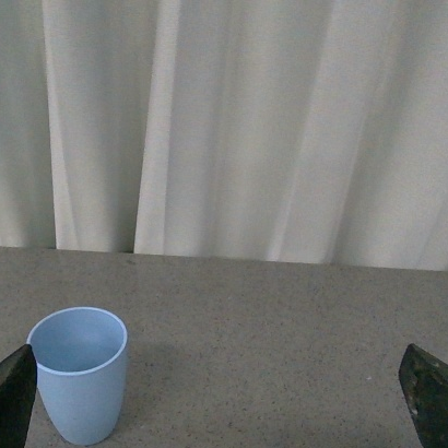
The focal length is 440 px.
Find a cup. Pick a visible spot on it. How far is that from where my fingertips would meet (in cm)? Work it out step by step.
Where the fingertips would meet: at (211, 360), depth ≈ 10.2 cm
Cup: at (80, 343), depth ≈ 39.2 cm
Forward = object depth - fingertip depth = 39.2 - 10.2 = 29.0 cm
Right of the fingertips ≈ -9.2 cm
Down from the fingertips ≈ 4.6 cm
Total distance = √(forward² + right² + down²) = √(29.0² + (-9.2)² + 4.6²) = 30.8 cm
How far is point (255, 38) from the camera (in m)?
0.50
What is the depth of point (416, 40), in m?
0.48
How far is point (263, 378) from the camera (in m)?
0.45
